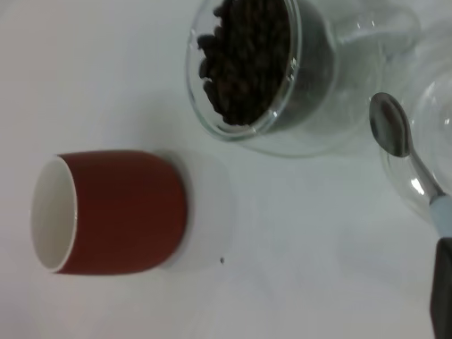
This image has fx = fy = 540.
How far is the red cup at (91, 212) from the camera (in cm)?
39.1
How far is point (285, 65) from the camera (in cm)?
25.7
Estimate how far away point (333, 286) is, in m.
0.317
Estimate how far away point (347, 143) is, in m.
0.316
